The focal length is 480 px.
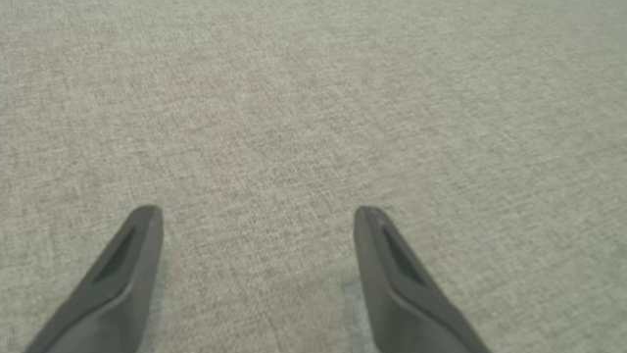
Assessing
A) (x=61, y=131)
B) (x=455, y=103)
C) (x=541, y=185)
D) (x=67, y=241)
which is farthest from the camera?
(x=455, y=103)

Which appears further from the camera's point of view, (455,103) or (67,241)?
(455,103)

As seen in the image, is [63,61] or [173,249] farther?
[63,61]

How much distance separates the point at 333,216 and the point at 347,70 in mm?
82

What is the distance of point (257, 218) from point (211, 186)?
0.056 feet

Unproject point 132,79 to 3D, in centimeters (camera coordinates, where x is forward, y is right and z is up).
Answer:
(16.4, -6.4, 3.5)

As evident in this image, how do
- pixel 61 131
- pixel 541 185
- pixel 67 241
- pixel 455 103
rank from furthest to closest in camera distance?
pixel 455 103, pixel 541 185, pixel 61 131, pixel 67 241

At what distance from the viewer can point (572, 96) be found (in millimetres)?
210

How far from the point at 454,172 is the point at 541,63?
10.4 centimetres

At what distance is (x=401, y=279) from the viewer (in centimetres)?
8.7

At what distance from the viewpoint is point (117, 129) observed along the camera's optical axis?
5.62 inches

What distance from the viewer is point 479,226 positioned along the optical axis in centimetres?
14.1

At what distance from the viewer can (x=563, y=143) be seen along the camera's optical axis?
0.182 meters

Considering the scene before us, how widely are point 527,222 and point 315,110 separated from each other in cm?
7.4

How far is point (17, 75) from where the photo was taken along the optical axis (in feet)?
0.508

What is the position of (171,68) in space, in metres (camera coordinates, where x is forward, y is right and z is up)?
(0.174, -0.053, 0.041)

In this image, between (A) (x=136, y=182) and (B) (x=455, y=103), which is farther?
(B) (x=455, y=103)

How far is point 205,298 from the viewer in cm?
10.6

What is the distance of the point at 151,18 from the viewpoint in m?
0.203

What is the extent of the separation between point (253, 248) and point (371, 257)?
0.115 feet

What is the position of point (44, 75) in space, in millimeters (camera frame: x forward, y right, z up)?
(158, -94, 36)

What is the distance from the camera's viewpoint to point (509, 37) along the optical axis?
0.246m

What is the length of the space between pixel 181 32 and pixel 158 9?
25 millimetres
